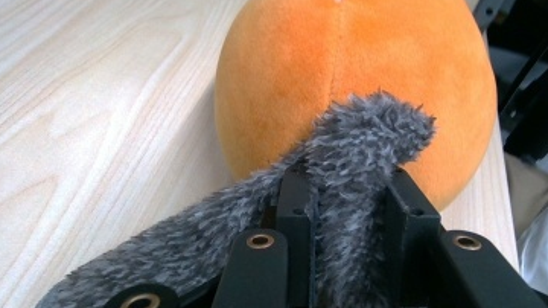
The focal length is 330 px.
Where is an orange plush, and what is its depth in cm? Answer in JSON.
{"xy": [328, 40], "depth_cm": 12.3}
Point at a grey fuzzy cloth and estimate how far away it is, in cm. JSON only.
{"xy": [373, 131], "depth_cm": 9.6}
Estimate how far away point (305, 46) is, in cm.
12.4
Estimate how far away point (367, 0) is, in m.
0.12
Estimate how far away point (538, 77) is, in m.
1.29
